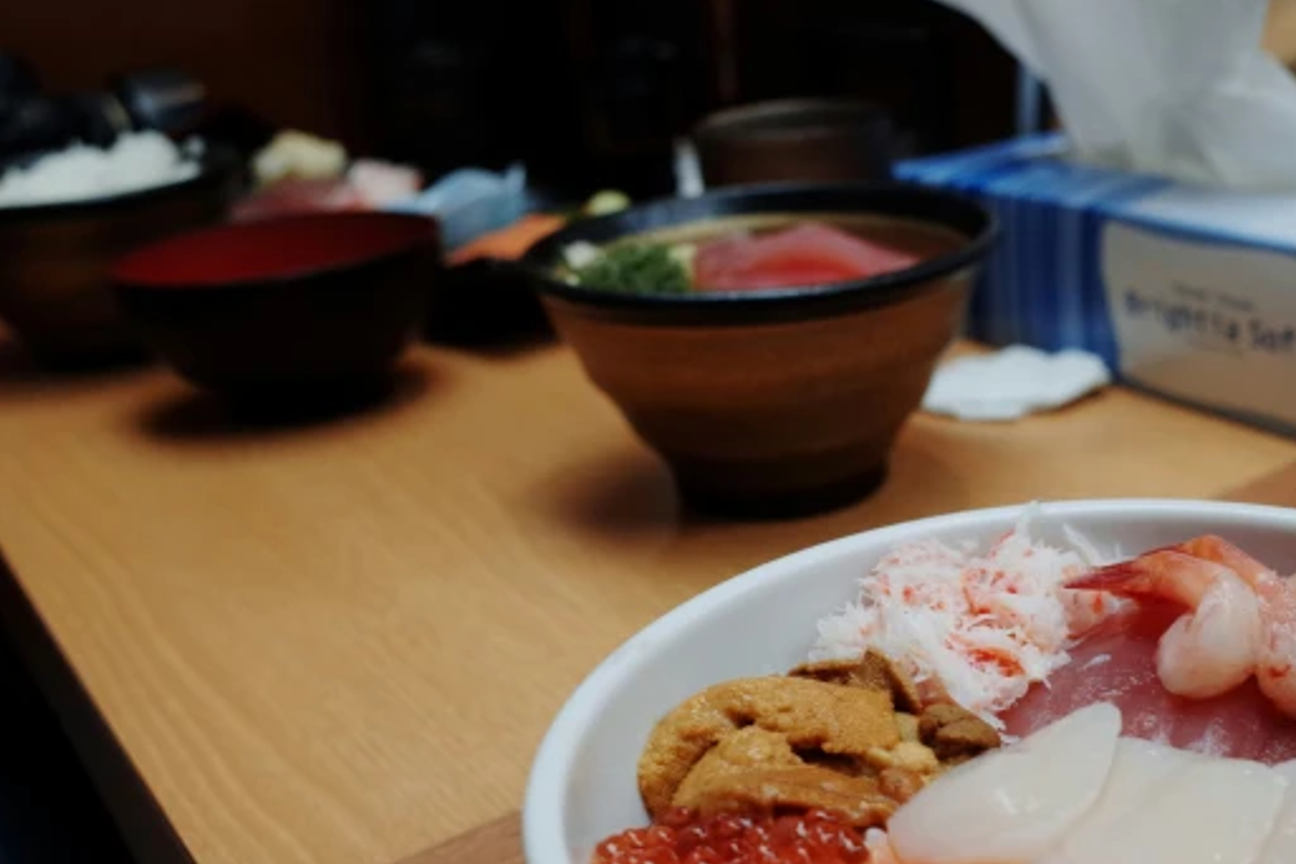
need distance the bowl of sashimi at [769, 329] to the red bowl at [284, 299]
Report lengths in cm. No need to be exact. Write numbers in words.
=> twenty-three centimetres
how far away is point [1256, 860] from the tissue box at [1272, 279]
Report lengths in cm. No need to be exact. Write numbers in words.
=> thirty centimetres
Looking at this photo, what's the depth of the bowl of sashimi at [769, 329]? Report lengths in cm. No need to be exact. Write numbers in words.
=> sixty centimetres
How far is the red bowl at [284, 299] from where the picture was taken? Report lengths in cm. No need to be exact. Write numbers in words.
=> seventy-four centimetres
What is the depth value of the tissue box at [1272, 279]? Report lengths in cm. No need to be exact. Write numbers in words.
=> sixty-six centimetres
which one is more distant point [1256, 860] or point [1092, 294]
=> point [1092, 294]
